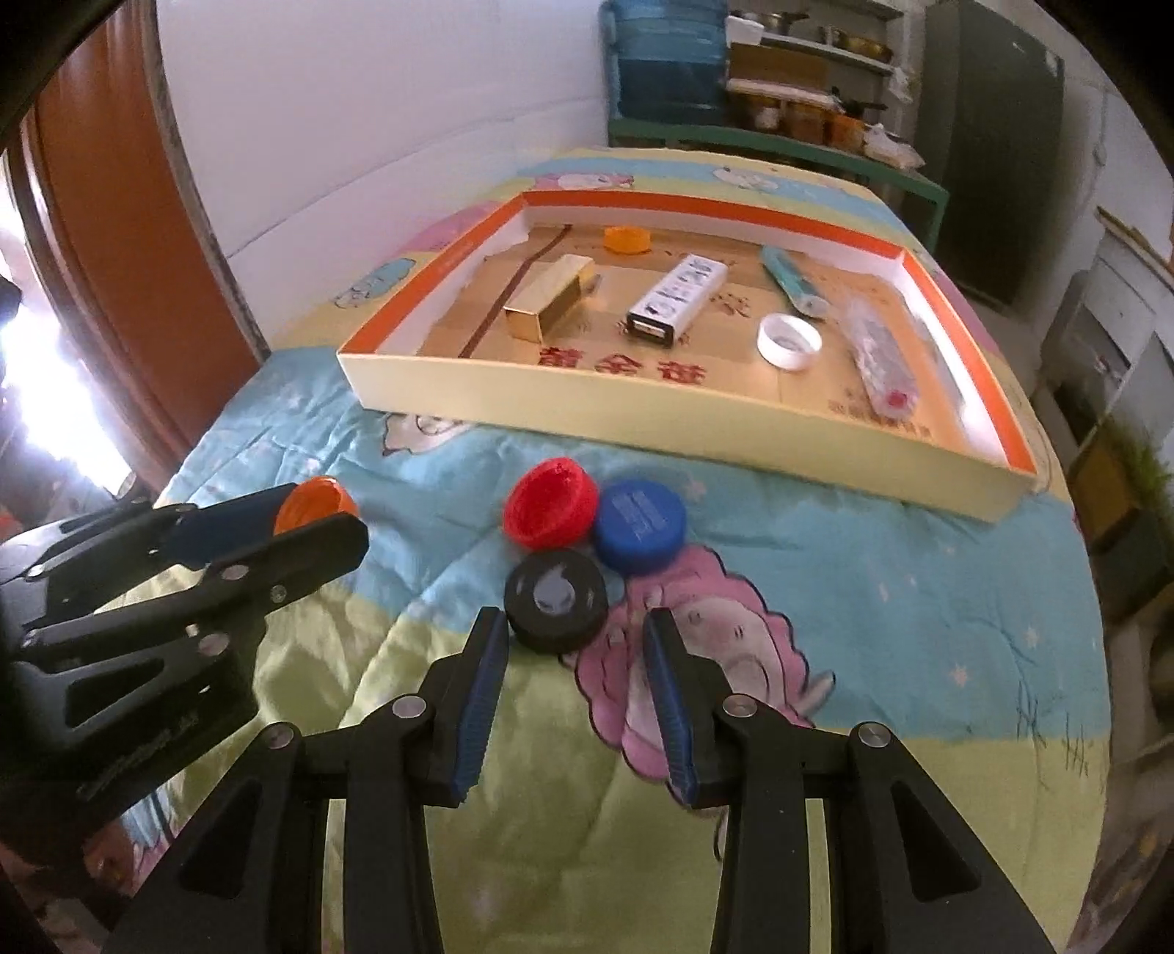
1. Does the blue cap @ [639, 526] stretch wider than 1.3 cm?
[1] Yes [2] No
1
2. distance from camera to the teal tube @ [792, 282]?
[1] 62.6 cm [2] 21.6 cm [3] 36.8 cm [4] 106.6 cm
2
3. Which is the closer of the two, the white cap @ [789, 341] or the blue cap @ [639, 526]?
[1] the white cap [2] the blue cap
2
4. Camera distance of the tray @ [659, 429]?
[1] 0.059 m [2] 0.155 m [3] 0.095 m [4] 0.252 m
2
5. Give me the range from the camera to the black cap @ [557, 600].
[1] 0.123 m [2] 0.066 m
1
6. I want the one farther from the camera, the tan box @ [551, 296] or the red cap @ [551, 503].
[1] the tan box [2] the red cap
1
